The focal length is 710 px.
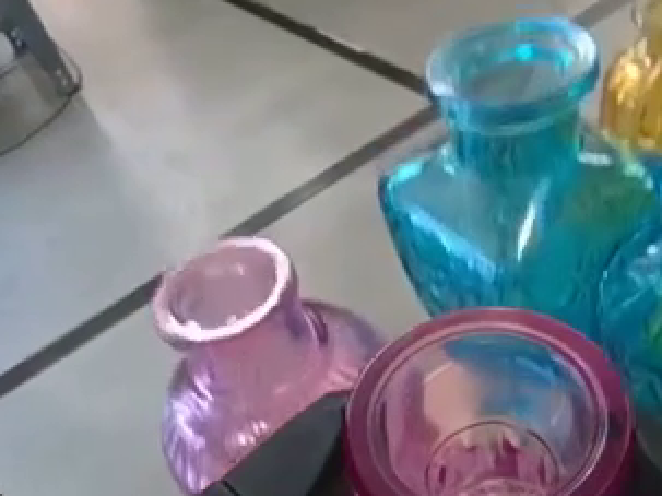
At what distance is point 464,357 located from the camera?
0.100 meters

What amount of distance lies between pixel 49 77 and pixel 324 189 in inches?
57.63

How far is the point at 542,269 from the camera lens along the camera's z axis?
0.597 feet

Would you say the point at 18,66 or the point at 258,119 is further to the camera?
the point at 18,66

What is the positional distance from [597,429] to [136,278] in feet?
6.064

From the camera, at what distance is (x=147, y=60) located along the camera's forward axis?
285.0 cm

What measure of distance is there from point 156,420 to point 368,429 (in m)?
1.482

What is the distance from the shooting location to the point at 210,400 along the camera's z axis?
6.00 inches

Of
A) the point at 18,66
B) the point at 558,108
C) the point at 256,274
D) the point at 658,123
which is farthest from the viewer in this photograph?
the point at 18,66

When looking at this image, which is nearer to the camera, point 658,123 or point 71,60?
point 658,123

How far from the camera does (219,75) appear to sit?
8.598 feet

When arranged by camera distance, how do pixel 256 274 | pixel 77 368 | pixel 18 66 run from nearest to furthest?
1. pixel 256 274
2. pixel 77 368
3. pixel 18 66

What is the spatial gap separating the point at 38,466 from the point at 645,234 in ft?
5.012

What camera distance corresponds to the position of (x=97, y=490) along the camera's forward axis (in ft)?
4.578

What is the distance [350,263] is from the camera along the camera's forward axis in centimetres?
170.8

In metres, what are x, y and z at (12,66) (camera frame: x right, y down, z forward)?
(-1.234, -0.701, 2.988)

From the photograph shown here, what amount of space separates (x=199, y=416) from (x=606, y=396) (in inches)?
3.66

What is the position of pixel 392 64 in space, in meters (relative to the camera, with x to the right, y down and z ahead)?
(0.208, -0.601, 2.379)

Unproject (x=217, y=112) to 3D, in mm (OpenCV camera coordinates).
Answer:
(-362, -438, 2419)

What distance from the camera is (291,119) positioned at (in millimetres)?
2272

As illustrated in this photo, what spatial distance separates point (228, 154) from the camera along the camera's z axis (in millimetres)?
2213

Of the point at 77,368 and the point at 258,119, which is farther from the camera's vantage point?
the point at 258,119

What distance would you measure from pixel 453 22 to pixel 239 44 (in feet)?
2.660
